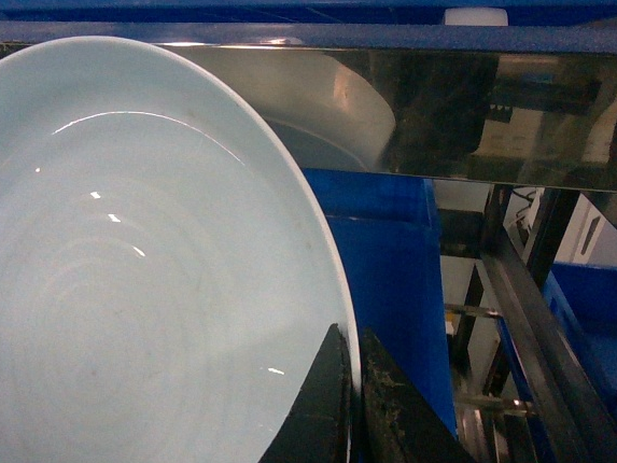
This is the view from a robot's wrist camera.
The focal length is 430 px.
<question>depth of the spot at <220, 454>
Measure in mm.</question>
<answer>109</answer>
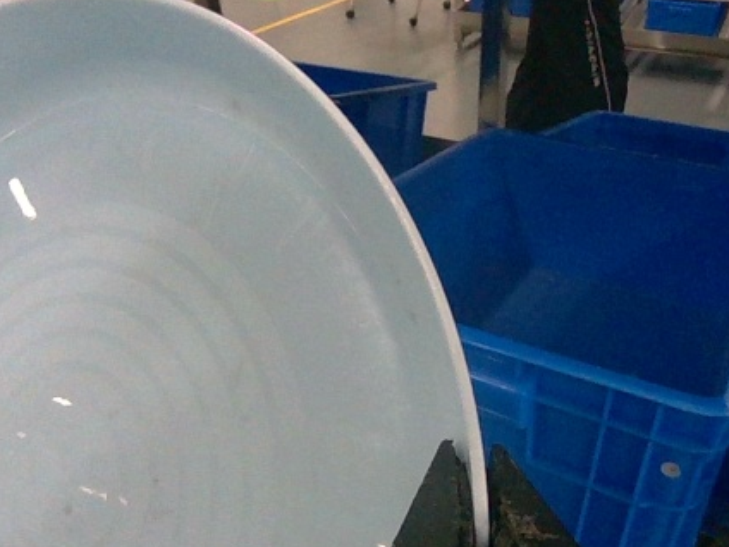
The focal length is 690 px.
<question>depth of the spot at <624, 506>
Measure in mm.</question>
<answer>394</answer>
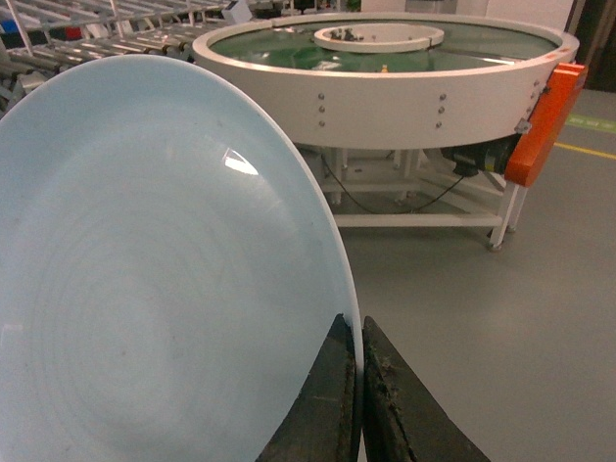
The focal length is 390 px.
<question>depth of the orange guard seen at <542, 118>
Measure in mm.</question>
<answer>1370</answer>
